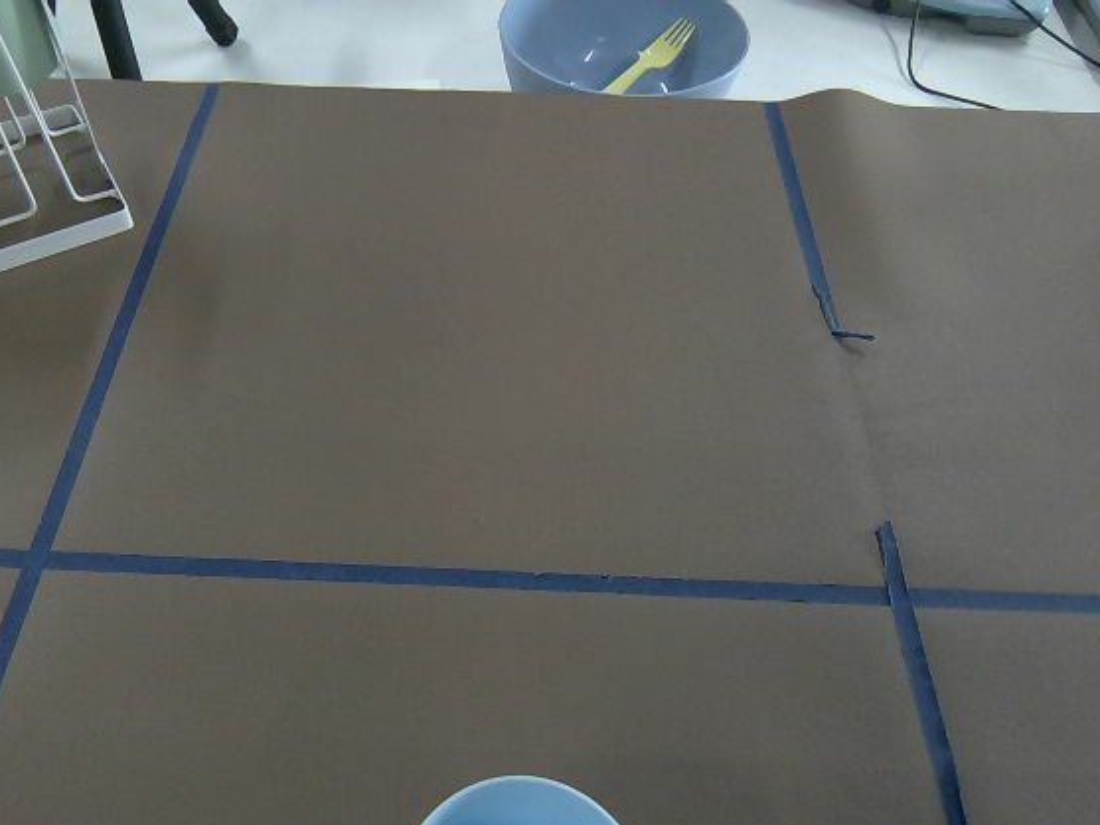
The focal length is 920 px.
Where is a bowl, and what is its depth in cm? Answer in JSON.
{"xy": [561, 44], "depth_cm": 76.8}
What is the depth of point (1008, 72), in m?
0.85
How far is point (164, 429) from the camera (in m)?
0.47
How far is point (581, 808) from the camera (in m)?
0.29
